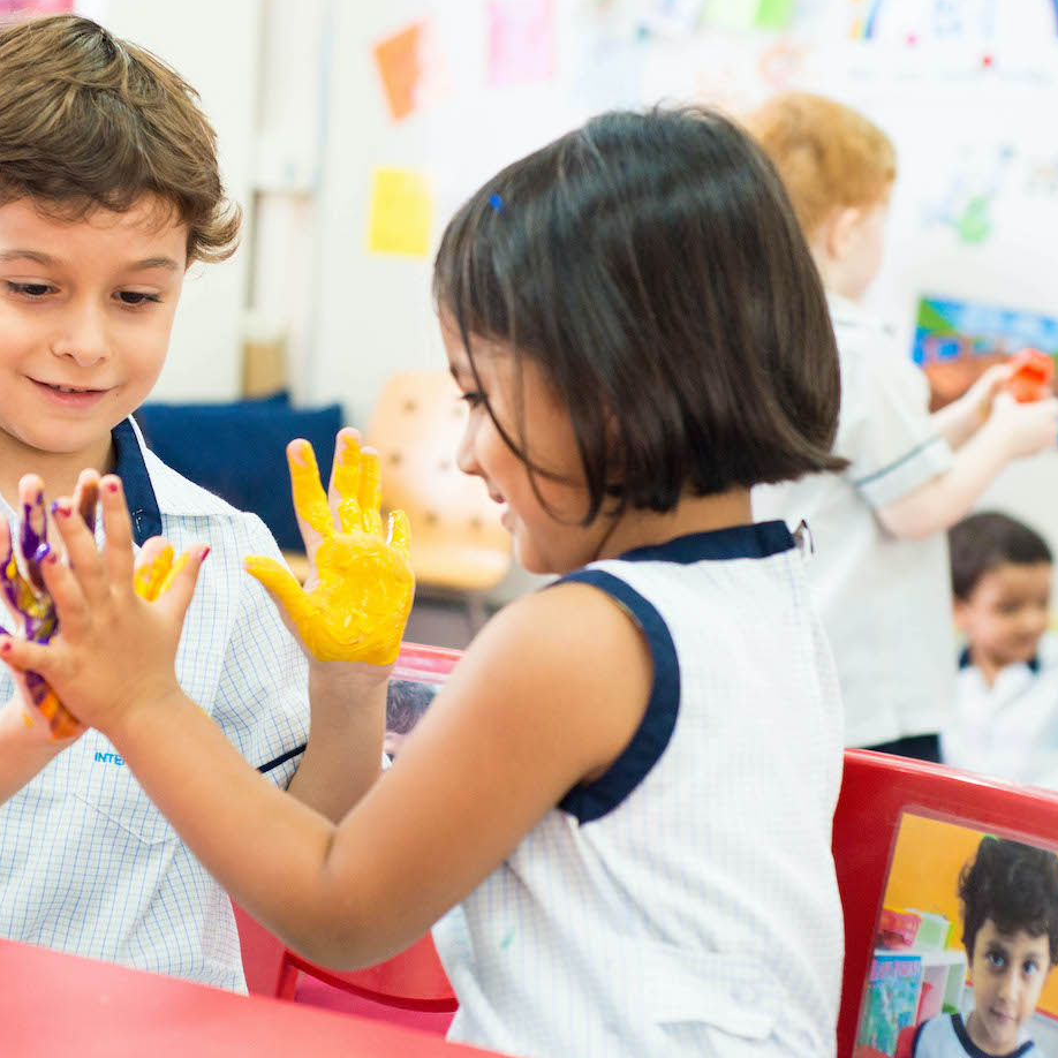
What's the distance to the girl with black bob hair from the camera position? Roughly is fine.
Approximately 1.4 meters.
